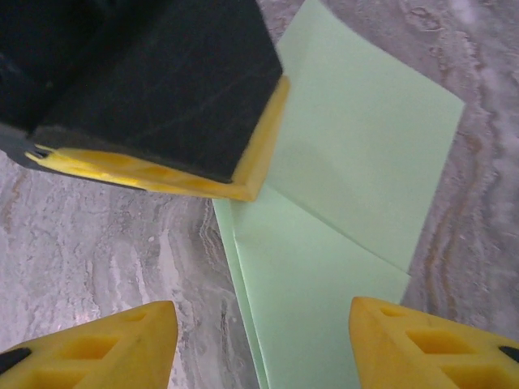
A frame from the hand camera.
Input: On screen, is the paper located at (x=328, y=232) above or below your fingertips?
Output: In the photo, the paper located at (x=328, y=232) is above the fingertips.
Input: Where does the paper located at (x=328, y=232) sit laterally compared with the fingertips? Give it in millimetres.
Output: About 30 mm to the right.
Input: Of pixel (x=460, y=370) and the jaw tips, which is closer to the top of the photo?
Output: The jaw tips are nearer the top of the photo than pixel (x=460, y=370).
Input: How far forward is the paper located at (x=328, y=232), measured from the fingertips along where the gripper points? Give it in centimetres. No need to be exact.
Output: Approx. 5 cm.
